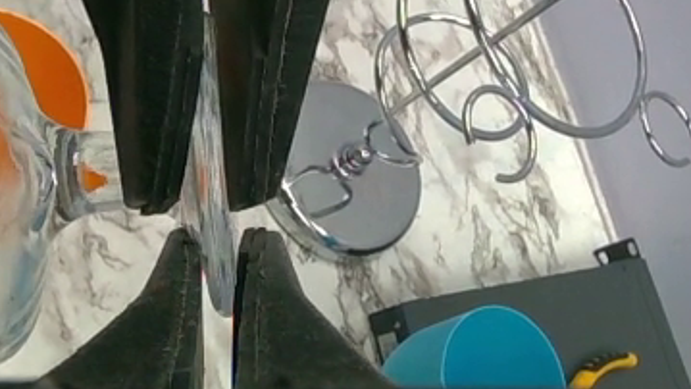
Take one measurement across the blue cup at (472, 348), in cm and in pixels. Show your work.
True size ≈ 8.5 cm
Edge pixels: (397, 348), (553, 348)
Size in the image = 553 − 397 = 156 px
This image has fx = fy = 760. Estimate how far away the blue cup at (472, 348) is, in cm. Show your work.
Depth = focal length × true size ÷ size in the image = 760 × 8.5 ÷ 156 = 41.4 cm
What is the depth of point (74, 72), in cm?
34.7
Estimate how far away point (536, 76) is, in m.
0.776
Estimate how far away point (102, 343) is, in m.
0.090
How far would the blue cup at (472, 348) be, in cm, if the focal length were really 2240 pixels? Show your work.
Depth = focal length × true size ÷ size in the image = 2240 × 8.5 ÷ 156 = 122.1 cm
